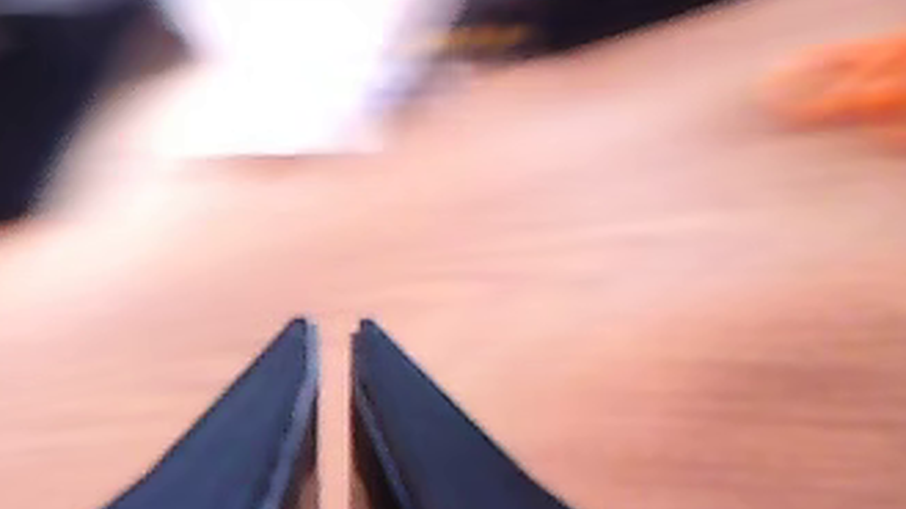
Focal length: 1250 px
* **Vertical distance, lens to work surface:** 227 mm
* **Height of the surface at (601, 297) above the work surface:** 0 mm
